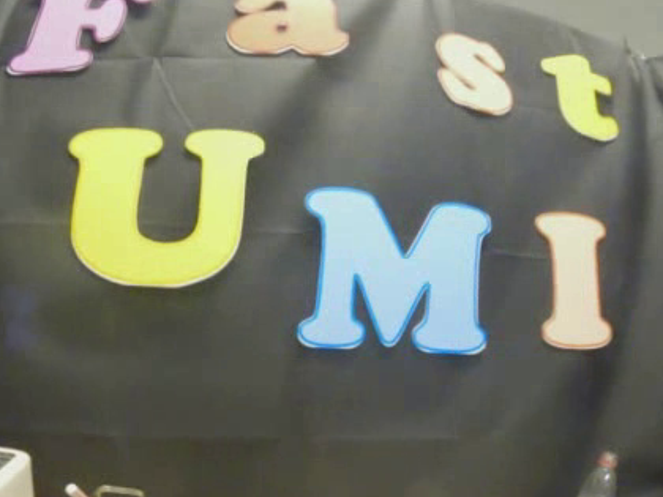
Is point (398, 10) more in the foreground than point (166, 344)? True or false?

false

distance from camera to point (516, 388)? No need to be exact.

about 97 cm

Let me know the depth of point (229, 0). No need to be exact.

about 103 cm

What depth does the camera see point (158, 63) at? No need to be exact.

about 96 cm

